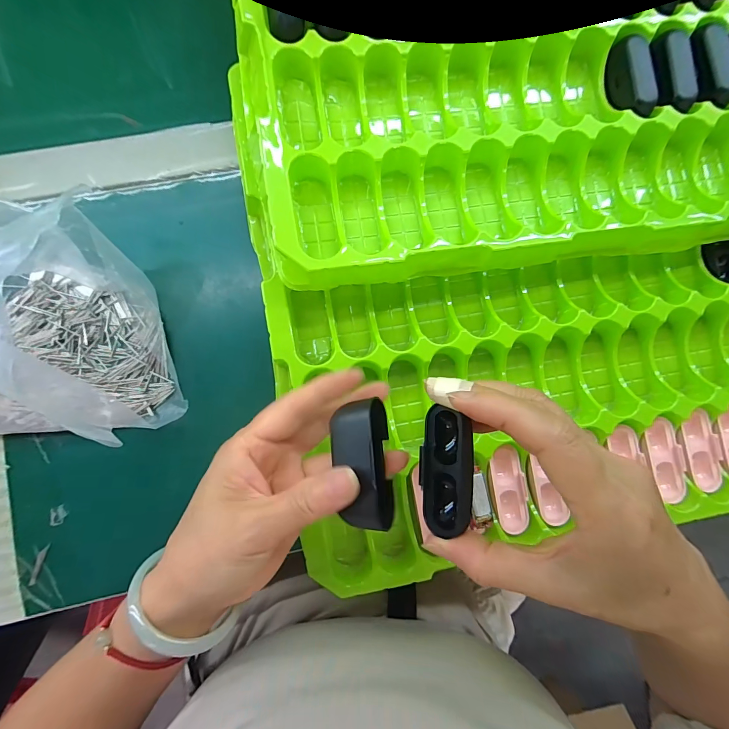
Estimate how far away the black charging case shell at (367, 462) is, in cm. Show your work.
Endpoints: (356, 401), (367, 530)
True span ~ 6.6 cm
Apparent span = sqrt((367 - 356)**2 + (530 - 401)**2) = 129 px
Focal length ~ 360 px
Distance = focal length * true span / apparent span = 360 * 6.6 / 129 = 18.4 cm
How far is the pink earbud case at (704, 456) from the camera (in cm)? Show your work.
Endpoints: (693, 413), (713, 492)
True span ~ 6.3 cm
Apparent span = sqrt((713 - 693)**2 + (492 - 413)**2) = 81 px
Distance = focal length * true span / apparent span = 360 * 6.3 / 81 = 28.0 cm
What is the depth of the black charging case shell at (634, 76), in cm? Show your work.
Endpoints: (630, 35), (643, 117)
True span ~ 6.2 cm
Apparent span = sqrt((643 - 630)**2 + (117 - 35)**2) = 83 px
Distance = focal length * true span / apparent span = 360 * 6.2 / 83 = 26.9 cm
